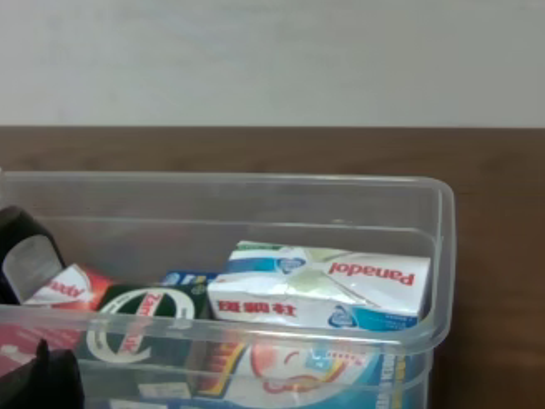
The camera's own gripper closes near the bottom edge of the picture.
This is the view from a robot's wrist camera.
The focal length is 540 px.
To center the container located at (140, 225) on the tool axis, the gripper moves 14 cm left and 9 cm down.
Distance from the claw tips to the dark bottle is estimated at 32 cm.
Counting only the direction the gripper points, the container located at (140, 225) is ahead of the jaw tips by 25 cm.
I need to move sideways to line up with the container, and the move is 14 cm left.
